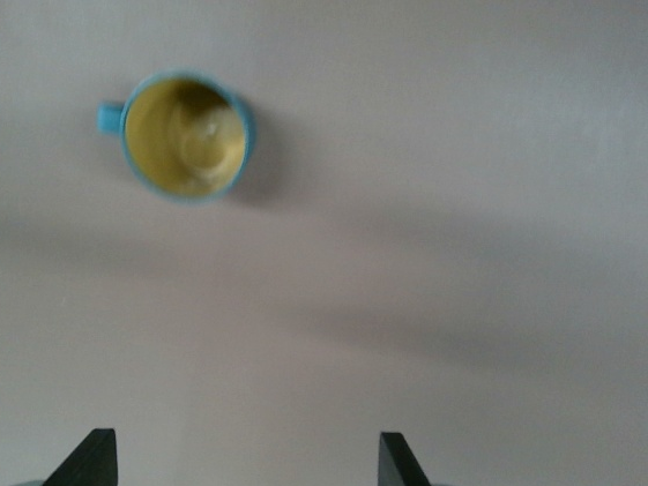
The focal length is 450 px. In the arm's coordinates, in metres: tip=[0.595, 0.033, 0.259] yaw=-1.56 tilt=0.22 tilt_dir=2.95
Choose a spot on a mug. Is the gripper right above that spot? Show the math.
Mug: pixel (184, 127)
Going straight down, the gripper lands at: (278, 251)
Offset right in the image ≈ -0.077 m
Offset up in the image ≈ 0.109 m
Image right, in the arm's axes = (cos(yaw), sin(yaw)) = (cos(-1.56), sin(-1.56)) = (0.011, -1.000)
Image up, in the arm's axes = (-sin(yaw), cos(yaw)) = (1.000, 0.011)
Move = offset right · image right + offset up · image up = -0.077 · (0.011, -1.000) + 0.109 · (1.000, 0.011) = (0.108, 0.078) m
Goal = tip + move = (0.595, 0.033) + (0.108, 0.078) = (0.703, 0.111) m
Length of the move = √(0.108² + 0.078²) = 0.133 m
Lined up (within 0.02 m)? 0.133 ≥ 0.02, so no
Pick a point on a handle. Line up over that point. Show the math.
Handle: pixel (110, 110)
Going straight down, the gripper lands at: (278, 251)
Offset right in the image ≈ -0.107 m
Offset up in the image ≈ 0.120 m
Image right, in the arm's axes = (cos(yaw), sin(yaw)) = (cos(-1.56), sin(-1.56)) = (0.011, -1.000)
Image up, in the arm's axes = (-sin(yaw), cos(yaw)) = (1.000, 0.011)
Move = offset right · image right + offset up · image up = -0.107 · (0.011, -1.000) + 0.120 · (1.000, 0.011) = (0.119, 0.108) m
Goal = tip + move = (0.595, 0.033) + (0.119, 0.108) = (0.714, 0.141) m
Length of the move = √(0.119² + 0.108²) = 0.161 m
Lined up already (within 0.02 m)? 0.161 ≥ 0.02, so no
